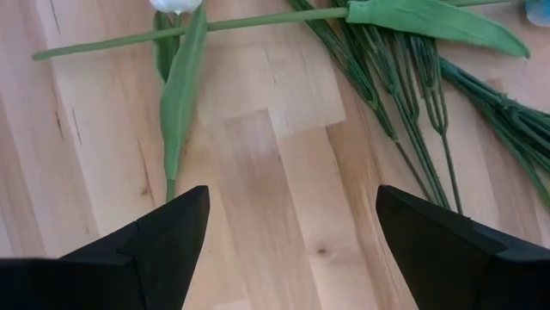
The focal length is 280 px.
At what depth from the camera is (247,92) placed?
0.178 metres

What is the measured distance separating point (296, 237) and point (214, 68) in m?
0.119

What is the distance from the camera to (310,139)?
0.575ft

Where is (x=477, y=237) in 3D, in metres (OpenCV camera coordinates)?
(0.048, 0.020, 0.068)

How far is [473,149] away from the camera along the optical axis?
0.164m

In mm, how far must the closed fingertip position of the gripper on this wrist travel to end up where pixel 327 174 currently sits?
69

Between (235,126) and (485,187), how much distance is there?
15.4cm

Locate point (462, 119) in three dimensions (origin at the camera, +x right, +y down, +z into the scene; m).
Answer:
(0.108, -0.021, 0.164)

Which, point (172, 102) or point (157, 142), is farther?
point (157, 142)

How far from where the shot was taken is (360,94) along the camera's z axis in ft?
0.548

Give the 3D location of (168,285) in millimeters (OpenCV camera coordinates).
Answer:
(-29, 34, 74)

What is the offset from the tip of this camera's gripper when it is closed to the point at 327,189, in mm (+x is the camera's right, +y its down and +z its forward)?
(20, 2, 66)

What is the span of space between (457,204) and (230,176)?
137 mm

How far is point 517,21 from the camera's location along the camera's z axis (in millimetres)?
159

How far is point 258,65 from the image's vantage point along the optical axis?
0.579 feet

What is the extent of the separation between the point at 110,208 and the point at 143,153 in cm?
4.5

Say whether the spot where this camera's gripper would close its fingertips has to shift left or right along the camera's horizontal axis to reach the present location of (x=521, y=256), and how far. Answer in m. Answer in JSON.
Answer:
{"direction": "right", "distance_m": 0.041}

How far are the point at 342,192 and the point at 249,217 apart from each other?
6.1 cm

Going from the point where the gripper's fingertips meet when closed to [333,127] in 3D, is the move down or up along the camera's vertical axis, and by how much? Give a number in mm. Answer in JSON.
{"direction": "up", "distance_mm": 36}

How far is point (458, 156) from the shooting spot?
0.541 ft

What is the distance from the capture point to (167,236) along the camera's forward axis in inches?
2.83

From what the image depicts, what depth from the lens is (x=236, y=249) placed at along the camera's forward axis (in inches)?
7.22

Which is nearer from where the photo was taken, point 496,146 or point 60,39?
point 496,146

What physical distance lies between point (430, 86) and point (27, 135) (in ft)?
0.880
